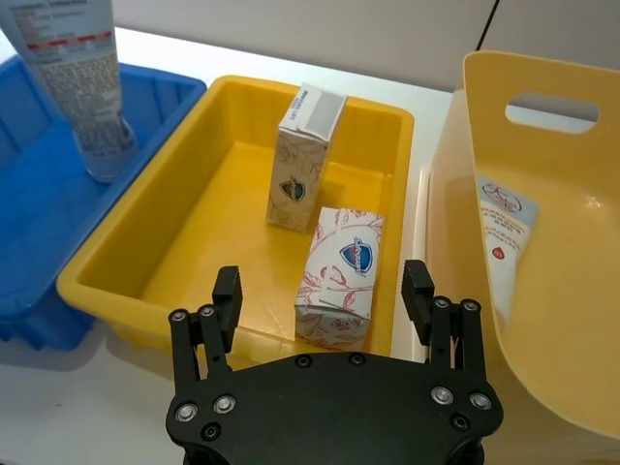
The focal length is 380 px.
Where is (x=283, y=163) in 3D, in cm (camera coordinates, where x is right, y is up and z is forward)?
(-1.9, 4.5, 25.2)

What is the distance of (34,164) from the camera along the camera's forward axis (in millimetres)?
348

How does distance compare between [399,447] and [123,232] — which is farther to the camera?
[123,232]

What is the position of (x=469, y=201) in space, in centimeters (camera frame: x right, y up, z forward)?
(8.7, 1.6, 20.9)

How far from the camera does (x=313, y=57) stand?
1.568 ft

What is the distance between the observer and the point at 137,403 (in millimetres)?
233

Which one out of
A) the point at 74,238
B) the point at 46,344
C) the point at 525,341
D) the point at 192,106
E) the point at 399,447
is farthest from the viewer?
the point at 192,106

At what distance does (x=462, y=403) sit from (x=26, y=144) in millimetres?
422

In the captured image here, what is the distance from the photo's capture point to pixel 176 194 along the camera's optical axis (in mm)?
289

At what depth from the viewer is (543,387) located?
0.253 m

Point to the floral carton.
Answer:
[340, 275]

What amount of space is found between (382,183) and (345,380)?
0.268 meters

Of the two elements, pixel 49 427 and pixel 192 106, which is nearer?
pixel 49 427

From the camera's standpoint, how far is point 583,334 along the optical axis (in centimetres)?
27.9

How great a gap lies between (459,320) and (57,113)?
418mm

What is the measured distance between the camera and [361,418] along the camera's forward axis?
10.3 cm

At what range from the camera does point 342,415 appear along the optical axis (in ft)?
0.341

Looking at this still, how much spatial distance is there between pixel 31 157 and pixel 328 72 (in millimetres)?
334

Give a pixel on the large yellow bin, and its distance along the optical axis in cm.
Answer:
(456, 165), 24.9 cm
